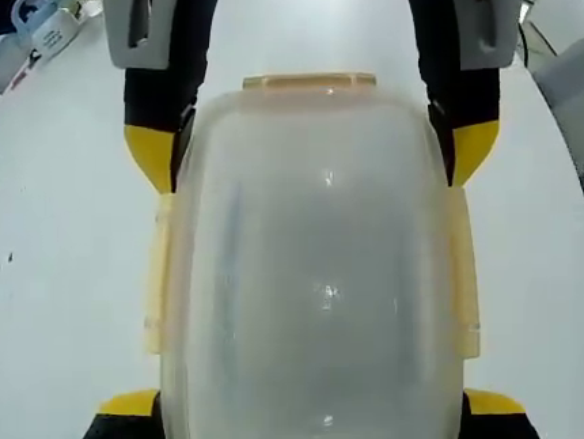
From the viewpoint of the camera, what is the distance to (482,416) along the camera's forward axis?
60 mm

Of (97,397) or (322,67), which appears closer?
(97,397)

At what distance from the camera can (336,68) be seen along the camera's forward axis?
0.742 ft

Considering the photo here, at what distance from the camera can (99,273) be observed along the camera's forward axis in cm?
18.8

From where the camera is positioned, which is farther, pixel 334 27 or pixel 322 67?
pixel 334 27

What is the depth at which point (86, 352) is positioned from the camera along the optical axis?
16.8cm

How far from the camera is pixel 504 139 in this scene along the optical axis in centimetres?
18.3

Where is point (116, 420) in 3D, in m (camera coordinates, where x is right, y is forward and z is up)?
(-0.059, 0.061, -0.059)

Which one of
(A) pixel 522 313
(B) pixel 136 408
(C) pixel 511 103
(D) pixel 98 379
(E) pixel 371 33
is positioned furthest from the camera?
(E) pixel 371 33

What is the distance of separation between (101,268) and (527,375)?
1.047 ft

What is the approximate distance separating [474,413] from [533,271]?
0.135 m

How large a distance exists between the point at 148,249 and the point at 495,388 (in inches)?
9.84

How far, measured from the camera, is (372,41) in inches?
9.45

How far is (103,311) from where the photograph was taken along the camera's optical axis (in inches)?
6.95

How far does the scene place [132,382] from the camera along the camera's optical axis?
0.508ft

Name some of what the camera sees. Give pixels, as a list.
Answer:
- clear plastic food container (310,298)
- white bench (45,257)
- end latch (310,83)

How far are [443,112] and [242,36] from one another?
0.876 feet

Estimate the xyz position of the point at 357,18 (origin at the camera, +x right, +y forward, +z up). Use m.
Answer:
(0.065, 0.261, 0.231)
